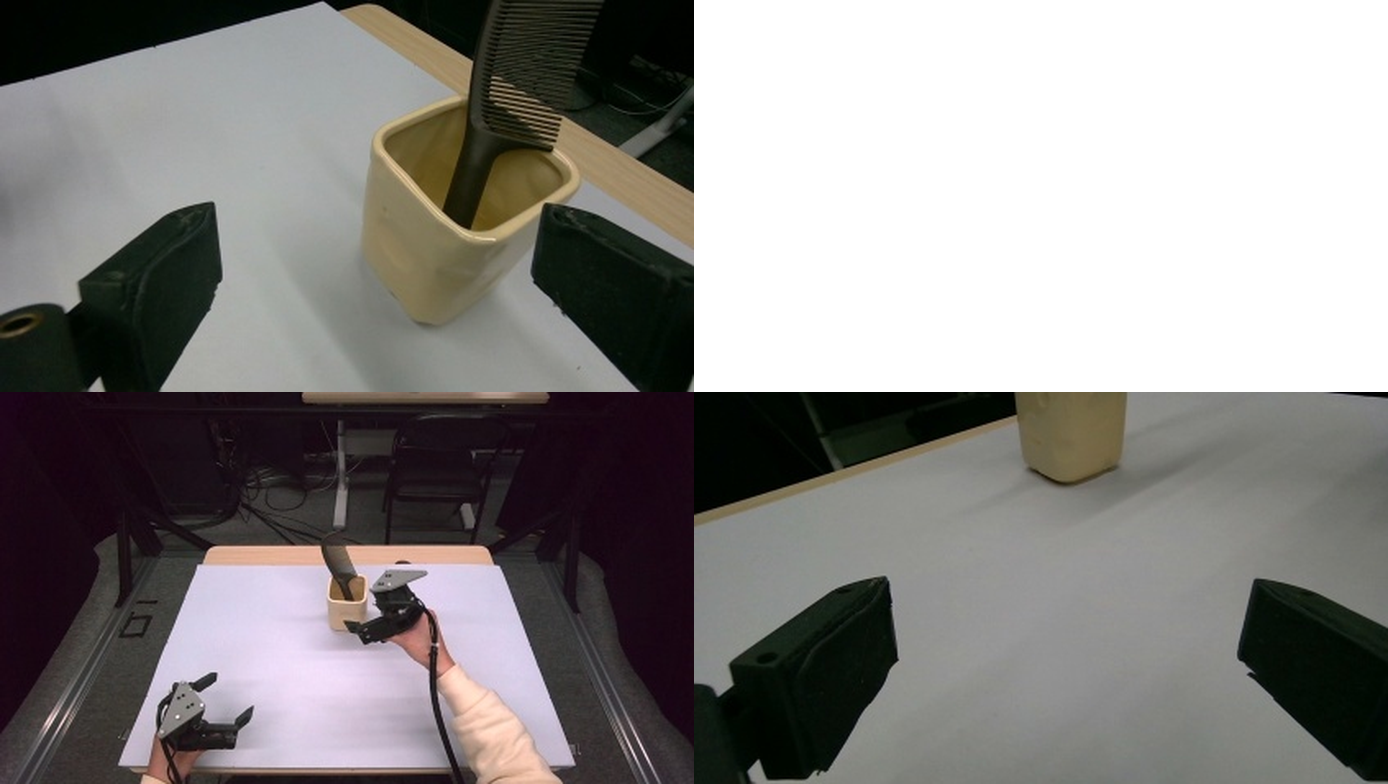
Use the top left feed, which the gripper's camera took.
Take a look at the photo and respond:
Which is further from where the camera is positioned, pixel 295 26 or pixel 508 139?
pixel 295 26

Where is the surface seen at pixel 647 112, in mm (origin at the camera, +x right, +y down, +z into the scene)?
(1225, -341, 1437)

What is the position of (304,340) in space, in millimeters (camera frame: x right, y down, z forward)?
(-26, 91, 221)

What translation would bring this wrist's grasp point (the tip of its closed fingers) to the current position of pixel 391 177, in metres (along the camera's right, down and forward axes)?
(0.013, -0.015, 0.055)

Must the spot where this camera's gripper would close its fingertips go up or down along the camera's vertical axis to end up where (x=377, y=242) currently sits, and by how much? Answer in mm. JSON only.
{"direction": "down", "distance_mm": 22}

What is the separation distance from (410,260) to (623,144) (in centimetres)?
154.7

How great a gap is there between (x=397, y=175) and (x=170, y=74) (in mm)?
347

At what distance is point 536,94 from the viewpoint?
0.180 m

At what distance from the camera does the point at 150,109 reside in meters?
0.358

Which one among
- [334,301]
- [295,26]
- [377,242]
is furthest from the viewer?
[295,26]

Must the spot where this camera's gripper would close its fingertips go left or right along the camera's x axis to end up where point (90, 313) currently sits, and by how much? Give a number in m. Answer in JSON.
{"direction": "left", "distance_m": 0.050}

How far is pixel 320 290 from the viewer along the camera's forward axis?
0.242 m

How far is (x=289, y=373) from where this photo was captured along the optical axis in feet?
0.687

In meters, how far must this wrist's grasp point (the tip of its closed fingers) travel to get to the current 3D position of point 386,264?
0.110

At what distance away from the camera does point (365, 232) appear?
0.740 feet

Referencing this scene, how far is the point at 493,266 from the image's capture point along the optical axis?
17.1cm

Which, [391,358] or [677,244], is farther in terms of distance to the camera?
[677,244]

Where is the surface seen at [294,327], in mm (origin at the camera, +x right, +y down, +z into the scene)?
(-33, 84, 226)

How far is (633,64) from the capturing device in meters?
1.589

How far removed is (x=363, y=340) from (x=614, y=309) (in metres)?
0.172

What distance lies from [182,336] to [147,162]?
0.941 ft

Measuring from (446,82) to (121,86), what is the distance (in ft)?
1.202

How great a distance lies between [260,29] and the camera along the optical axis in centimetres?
46.9

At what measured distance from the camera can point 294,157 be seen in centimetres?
32.2

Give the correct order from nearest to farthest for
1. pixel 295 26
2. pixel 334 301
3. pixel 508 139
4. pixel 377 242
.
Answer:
pixel 508 139 → pixel 377 242 → pixel 334 301 → pixel 295 26

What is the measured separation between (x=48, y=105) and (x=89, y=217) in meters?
0.173

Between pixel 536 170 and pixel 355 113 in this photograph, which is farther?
pixel 355 113
